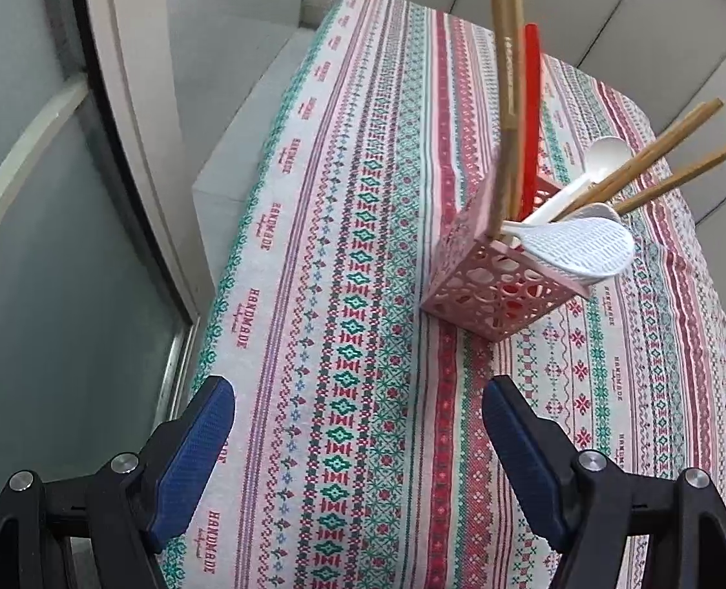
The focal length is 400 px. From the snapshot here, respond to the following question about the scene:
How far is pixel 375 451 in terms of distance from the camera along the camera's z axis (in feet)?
0.772

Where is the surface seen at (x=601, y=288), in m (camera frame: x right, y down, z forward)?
(0.234, -0.004, 0.339)

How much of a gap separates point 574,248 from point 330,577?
8.79 inches

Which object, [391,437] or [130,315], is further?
[130,315]

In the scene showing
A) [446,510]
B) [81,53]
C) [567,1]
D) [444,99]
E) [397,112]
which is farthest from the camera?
[567,1]

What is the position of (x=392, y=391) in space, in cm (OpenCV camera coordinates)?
(1.9, 6.3, 25.4)

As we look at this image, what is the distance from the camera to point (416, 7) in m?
0.513

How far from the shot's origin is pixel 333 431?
0.765 ft

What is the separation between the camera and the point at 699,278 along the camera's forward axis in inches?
15.56

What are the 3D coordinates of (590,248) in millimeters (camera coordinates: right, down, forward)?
(90, -17, 139)

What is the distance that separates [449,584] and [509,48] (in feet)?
1.066

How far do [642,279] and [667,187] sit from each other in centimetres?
23.1

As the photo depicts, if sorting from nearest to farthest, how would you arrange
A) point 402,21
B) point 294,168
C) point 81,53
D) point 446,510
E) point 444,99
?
point 81,53 < point 446,510 < point 294,168 < point 444,99 < point 402,21

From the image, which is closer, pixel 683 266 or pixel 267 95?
pixel 683 266

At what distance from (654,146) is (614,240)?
110 mm

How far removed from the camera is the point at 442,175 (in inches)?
13.55

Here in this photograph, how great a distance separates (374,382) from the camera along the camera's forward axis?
25.4 centimetres

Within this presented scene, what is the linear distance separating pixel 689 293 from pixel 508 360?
32.3cm

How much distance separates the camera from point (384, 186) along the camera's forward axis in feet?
1.061

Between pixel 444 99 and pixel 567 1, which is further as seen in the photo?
pixel 567 1

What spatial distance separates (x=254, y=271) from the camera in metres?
0.265

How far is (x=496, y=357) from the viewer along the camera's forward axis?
283 mm
